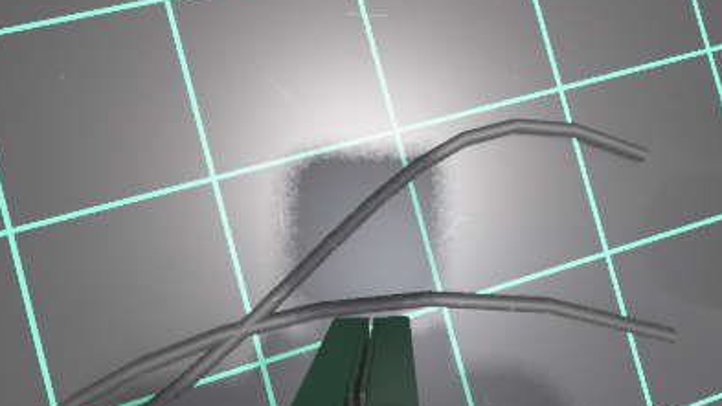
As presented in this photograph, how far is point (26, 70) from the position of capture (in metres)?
0.152

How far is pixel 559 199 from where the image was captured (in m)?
0.149

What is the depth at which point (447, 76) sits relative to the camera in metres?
0.149

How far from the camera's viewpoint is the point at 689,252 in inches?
5.86

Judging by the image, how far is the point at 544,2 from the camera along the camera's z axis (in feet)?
0.483

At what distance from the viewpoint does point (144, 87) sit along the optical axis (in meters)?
0.151

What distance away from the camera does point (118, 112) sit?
152mm

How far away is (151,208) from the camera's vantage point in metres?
0.152
